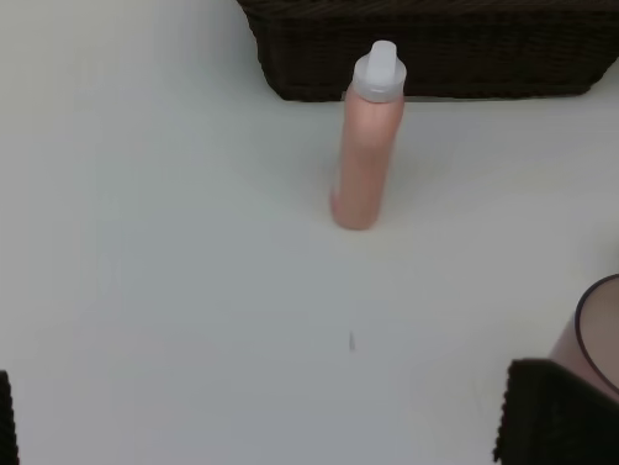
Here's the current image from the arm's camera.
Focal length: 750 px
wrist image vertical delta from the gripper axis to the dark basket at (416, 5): up by 0.8 centimetres
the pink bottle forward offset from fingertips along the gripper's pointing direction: 28.6 centimetres
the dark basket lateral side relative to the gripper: right
